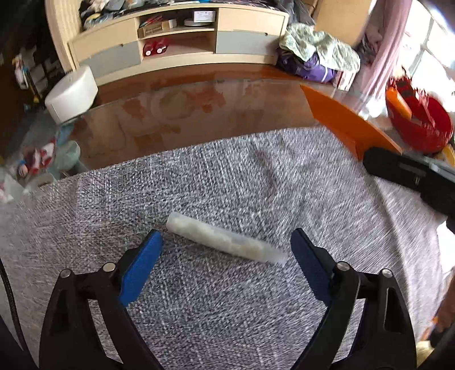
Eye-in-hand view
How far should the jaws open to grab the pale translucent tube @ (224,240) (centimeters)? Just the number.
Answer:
1.6
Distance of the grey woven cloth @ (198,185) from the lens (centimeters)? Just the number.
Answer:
13.5
